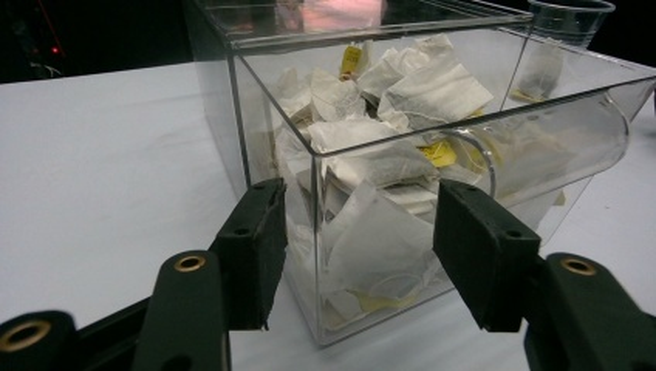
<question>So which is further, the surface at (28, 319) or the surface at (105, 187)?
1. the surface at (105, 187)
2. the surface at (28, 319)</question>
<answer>1. the surface at (105, 187)</answer>
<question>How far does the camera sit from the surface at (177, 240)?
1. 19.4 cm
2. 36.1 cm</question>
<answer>1. 19.4 cm</answer>
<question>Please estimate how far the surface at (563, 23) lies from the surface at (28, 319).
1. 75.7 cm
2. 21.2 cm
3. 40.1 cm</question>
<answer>3. 40.1 cm</answer>
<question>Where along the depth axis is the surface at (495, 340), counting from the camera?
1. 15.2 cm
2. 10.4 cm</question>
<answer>1. 15.2 cm</answer>
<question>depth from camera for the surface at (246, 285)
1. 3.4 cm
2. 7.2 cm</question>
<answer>2. 7.2 cm</answer>
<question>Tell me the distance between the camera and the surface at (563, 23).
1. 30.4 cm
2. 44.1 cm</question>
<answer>1. 30.4 cm</answer>
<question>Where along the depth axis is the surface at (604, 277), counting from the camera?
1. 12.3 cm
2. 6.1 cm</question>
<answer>2. 6.1 cm</answer>
